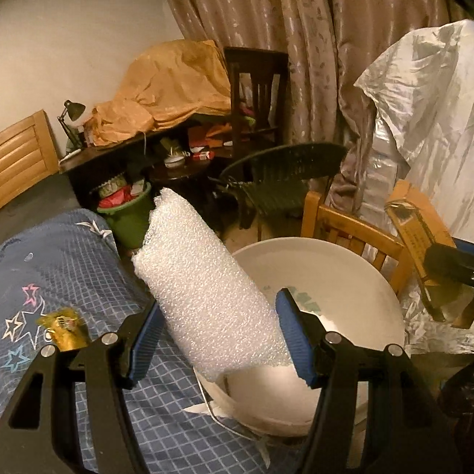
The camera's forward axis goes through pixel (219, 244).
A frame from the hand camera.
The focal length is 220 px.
What is the position of the white foam sheet roll in centimeters, measured from the camera along the axes x right, y up, z forward?
(-0.1, -3.9, 10.3)
